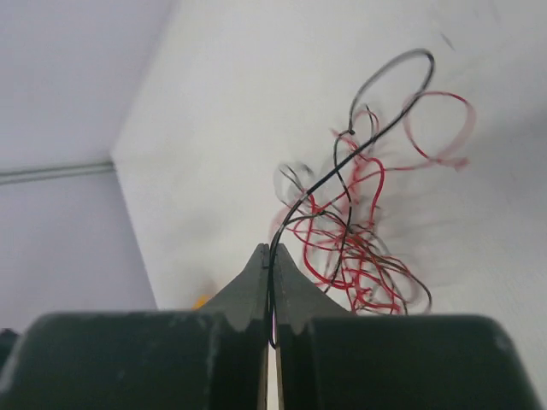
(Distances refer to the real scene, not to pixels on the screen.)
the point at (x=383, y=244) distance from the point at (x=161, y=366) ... 292 millimeters.
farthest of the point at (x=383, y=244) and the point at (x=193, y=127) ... The point at (x=193, y=127).
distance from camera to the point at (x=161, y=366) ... 30 millimeters.
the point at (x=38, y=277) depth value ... 766 millimeters.
